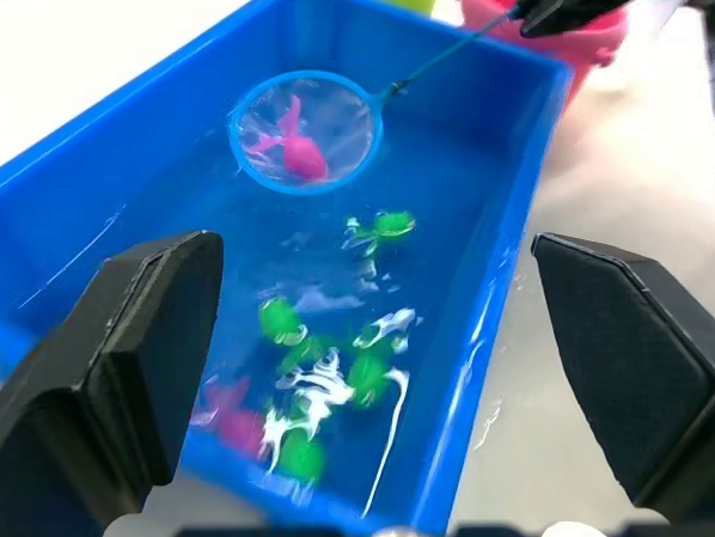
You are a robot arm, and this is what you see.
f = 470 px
Input: Please tell me the depth of the surface at x=246, y=385 as seen from the camera.
1. 0.202 m 2. 0.107 m
Output: 1
Input: How distant is the surface at x=411, y=355 from the surface at x=246, y=385?
1. 0.254 m 2. 0.076 m 3. 0.139 m
Output: 2
Input: In this picture, how far from the camera is the surface at x=511, y=229?
1. 0.305 m 2. 0.124 m 3. 0.195 m
Output: 3
Input: Please compare the surface at x=409, y=398 and the surface at x=453, y=445 and say which is nearer to the camera.
1. the surface at x=453, y=445 2. the surface at x=409, y=398
Output: 1
Input: Quick one: depth of the surface at x=411, y=355?
1. 0.142 m 2. 0.060 m 3. 0.092 m 4. 0.219 m
Output: 4
Input: Need depth of the surface at x=368, y=362 from the camera.
1. 1.600 m 2. 0.211 m 3. 0.815 m 4. 0.415 m
Output: 2
Input: What's the range from the camera to the surface at x=359, y=368?
1. 0.050 m 2. 0.102 m 3. 0.209 m
Output: 3
